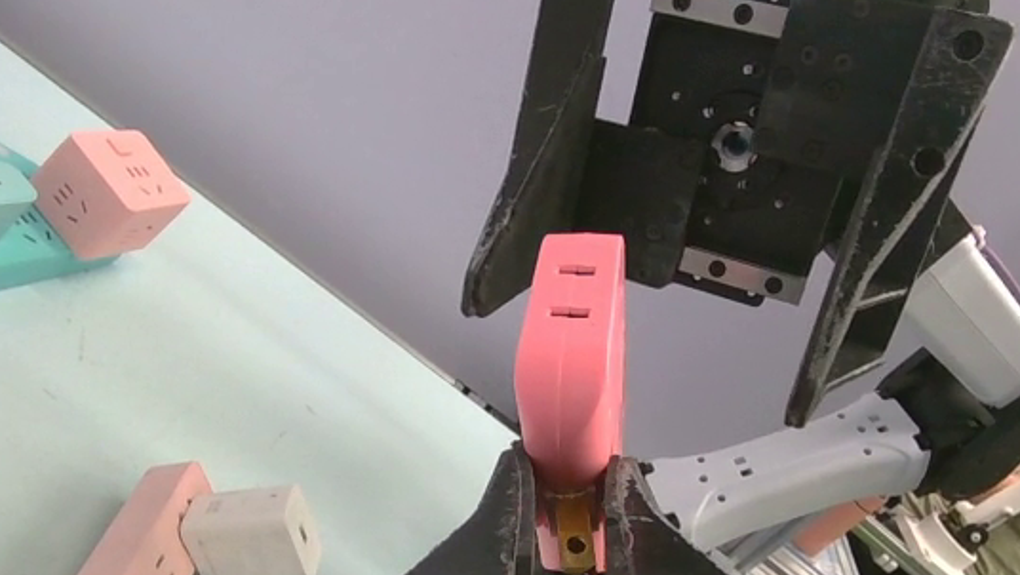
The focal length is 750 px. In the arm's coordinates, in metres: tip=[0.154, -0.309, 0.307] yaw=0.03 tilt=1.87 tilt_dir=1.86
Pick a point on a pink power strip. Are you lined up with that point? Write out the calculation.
Pink power strip: pixel (139, 560)
Going straight down, the gripper lands at: (573, 473)
Error right in the picture ≈ -0.070 m
Error up in the picture ≈ 0.149 m (measured in the arm's xy plane; from this camera angle, the point appears below the landing spot)
Picture right, in the arm's axes = (cos(yaw), sin(yaw)) = (cos(0.03), sin(0.03)) = (1.000, 0.030)
Picture up, in the arm's axes = (-sin(yaw), cos(yaw)) = (-0.030, 1.000)
Move = error right * picture right + error up * picture up = -0.070 * (1.000, 0.030) + 0.149 * (-0.030, 1.000) = (-0.074, 0.147) m
Target = tip + move = (0.154, -0.309) + (-0.074, 0.147) = (0.080, -0.162) m
Distance to move = sqrt((-0.074)^2 + 0.147^2) = 0.165 m
Lined up (within 0.02 m)? 0.165 >= 0.02, so no
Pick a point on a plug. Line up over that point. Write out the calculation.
Plug: pixel (109, 193)
Going straight down, the gripper lands at: (573, 473)
Error right in the picture ≈ -0.217 m
Error up in the picture ≈ 0.338 m
Picture right, in the arm's axes = (cos(yaw), sin(yaw)) = (cos(0.03), sin(0.03)) = (1.000, 0.030)
Picture up, in the arm's axes = (-sin(yaw), cos(yaw)) = (-0.030, 1.000)
Move = error right * picture right + error up * picture up = -0.217 * (1.000, 0.030) + 0.338 * (-0.030, 1.000) = (-0.227, 0.331) m
Target = tip + move = (0.154, -0.309) + (-0.227, 0.331) = (-0.073, 0.022) m
Distance to move = sqrt((-0.227)^2 + 0.331^2) = 0.401 m
Lined up already (within 0.02 m)? 0.401 >= 0.02, so no
